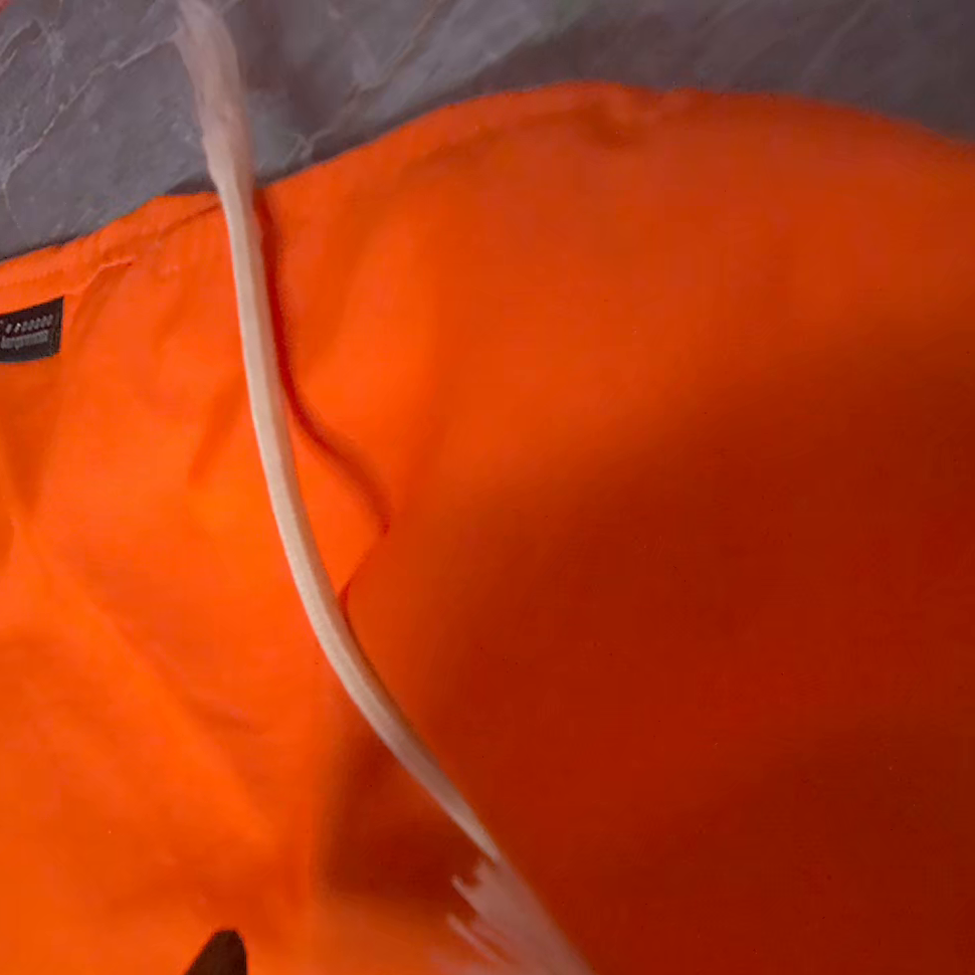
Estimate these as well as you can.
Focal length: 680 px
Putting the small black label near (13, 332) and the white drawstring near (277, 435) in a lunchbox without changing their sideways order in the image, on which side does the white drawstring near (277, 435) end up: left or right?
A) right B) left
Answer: A
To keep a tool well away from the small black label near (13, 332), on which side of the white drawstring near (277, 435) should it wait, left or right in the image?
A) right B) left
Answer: A
